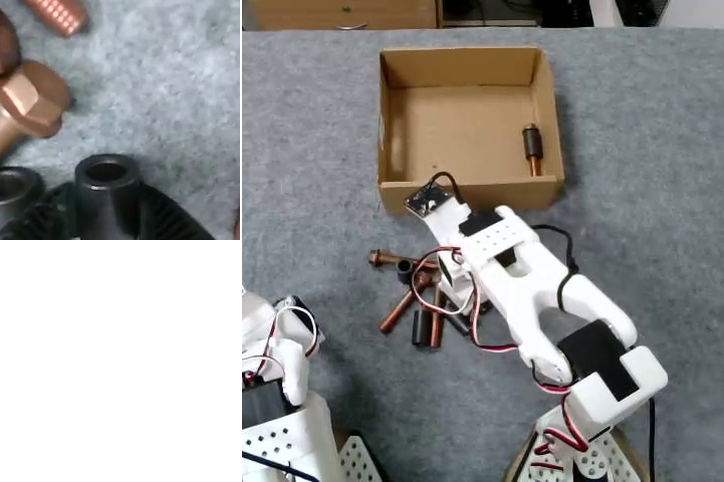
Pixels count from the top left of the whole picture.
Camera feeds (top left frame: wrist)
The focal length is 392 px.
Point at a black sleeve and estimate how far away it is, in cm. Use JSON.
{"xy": [108, 230], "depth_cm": 10.6}
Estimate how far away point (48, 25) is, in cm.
9.4
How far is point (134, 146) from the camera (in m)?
0.11
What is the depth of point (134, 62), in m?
0.10
